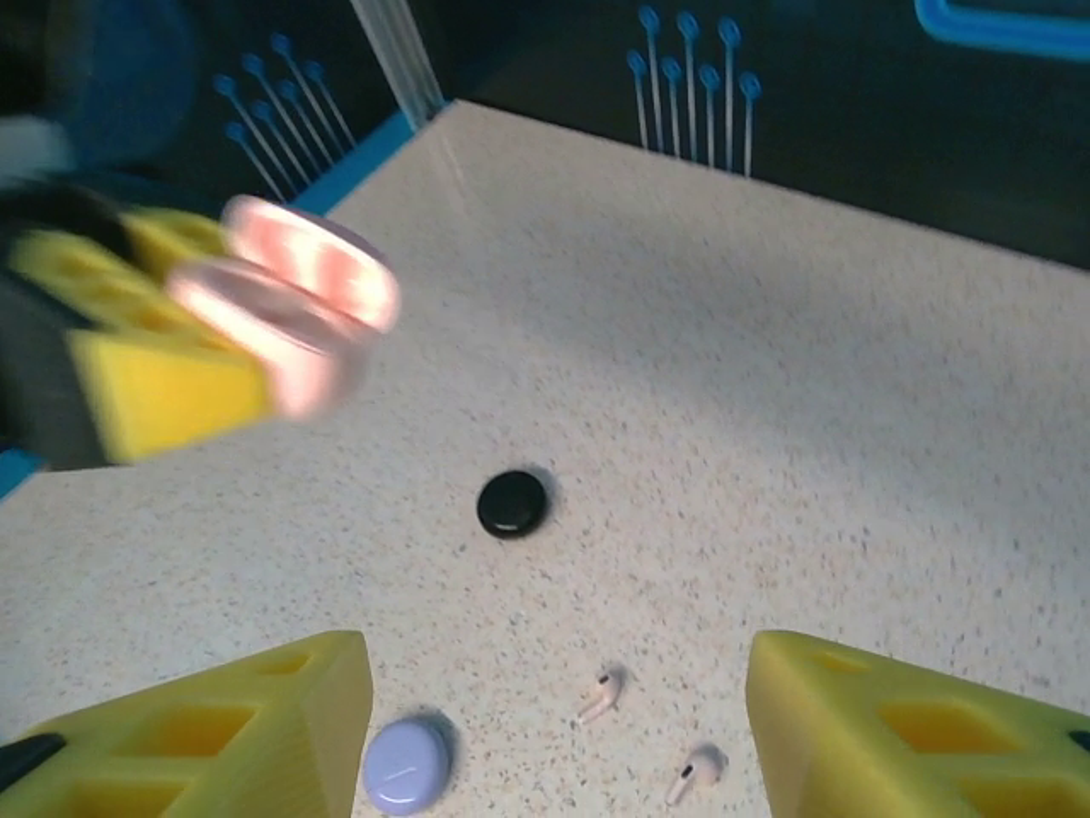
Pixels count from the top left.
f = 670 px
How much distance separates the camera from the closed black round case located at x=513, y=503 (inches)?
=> 17.6 in
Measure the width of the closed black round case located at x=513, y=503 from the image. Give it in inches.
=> 1.9 in
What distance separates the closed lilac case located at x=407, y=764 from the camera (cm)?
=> 37.3 cm
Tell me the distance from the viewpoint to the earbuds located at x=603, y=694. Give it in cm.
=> 37.7 cm
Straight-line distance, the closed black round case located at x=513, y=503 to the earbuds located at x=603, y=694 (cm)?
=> 13.3 cm
